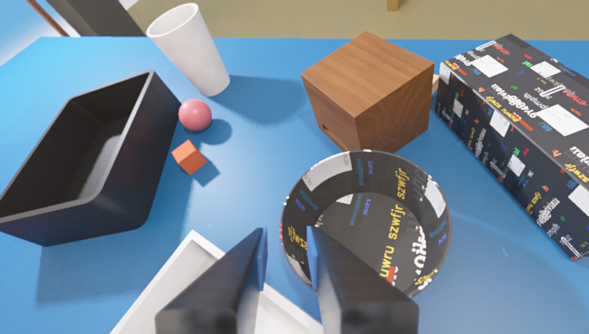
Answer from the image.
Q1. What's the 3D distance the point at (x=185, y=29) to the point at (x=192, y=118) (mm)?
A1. Approximately 111 mm.

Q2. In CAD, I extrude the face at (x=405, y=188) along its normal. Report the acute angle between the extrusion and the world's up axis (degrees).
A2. Approximately 74 degrees.

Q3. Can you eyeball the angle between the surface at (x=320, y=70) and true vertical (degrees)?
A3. Approximately 90 degrees.

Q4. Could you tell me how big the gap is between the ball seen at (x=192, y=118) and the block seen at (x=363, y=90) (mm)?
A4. Approximately 154 mm.

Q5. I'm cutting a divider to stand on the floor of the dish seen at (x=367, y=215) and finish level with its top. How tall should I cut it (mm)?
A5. Approximately 49 mm.

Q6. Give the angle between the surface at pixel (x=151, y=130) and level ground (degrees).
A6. Approximately 90 degrees.

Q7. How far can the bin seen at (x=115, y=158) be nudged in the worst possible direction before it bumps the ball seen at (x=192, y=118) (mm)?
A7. Approximately 30 mm.

